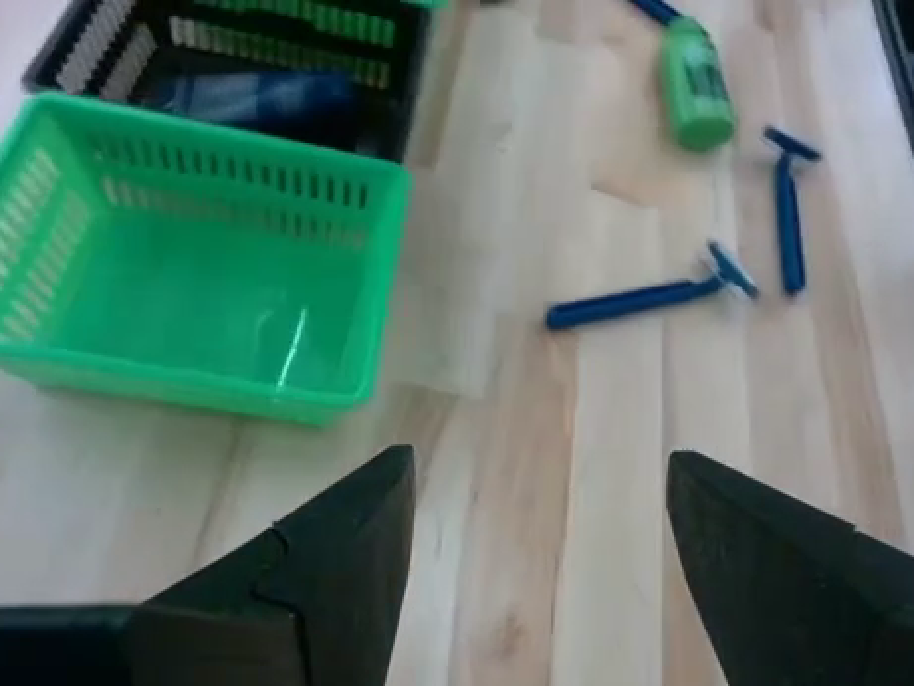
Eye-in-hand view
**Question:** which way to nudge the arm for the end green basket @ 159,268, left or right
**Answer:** Hmm, left.

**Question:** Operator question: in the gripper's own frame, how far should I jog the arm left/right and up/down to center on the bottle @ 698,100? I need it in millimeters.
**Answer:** The alignment correction needed for the bottle @ 698,100 in the gripper frame is 116 mm to the right and 73 mm up.

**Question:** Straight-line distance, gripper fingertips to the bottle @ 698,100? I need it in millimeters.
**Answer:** It measures 344 mm.

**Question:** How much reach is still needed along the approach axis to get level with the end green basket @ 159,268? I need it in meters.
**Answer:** It's 0.188 m.

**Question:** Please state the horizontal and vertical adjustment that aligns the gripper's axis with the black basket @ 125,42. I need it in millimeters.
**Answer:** Shift 187 mm to the left and 97 mm up.

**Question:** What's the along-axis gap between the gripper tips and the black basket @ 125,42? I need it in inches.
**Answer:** The black basket @ 125,42 is 9.8 in ahead.

